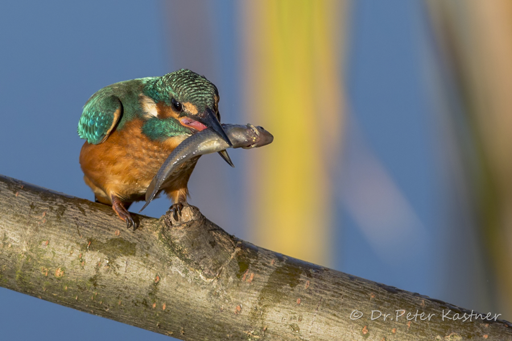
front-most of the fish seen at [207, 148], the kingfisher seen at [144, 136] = fish
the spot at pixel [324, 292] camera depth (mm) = 330
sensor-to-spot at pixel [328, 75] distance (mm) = 455
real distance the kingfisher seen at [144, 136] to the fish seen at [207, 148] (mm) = 79
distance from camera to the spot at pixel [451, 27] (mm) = 387
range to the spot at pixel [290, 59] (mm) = 429
